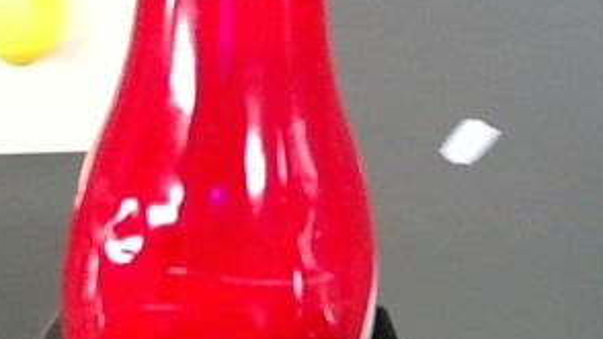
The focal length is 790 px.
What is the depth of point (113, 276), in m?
0.121
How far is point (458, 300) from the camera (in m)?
0.516
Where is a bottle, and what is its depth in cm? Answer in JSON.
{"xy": [218, 280], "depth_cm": 11.7}
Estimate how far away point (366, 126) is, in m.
0.502
